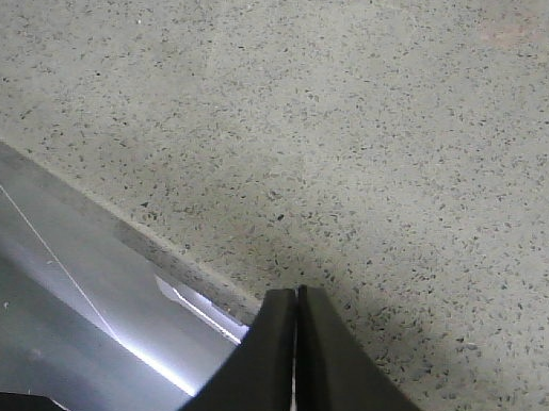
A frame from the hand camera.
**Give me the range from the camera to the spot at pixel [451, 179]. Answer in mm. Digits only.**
271

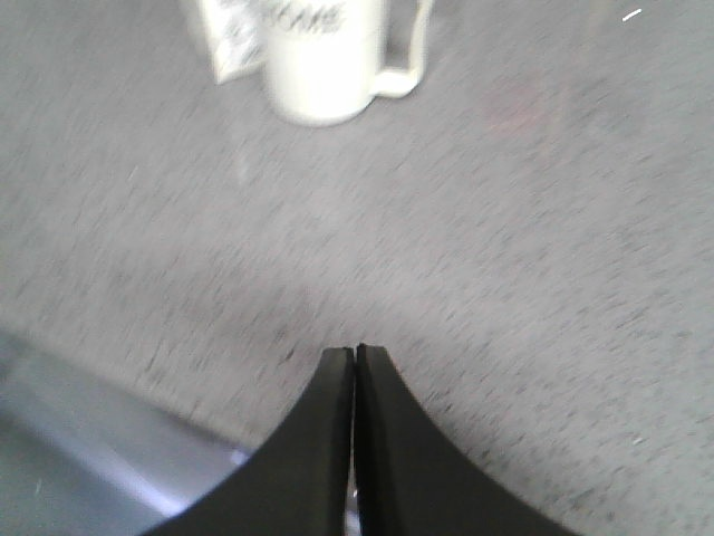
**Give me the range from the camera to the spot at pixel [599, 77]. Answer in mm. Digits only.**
397

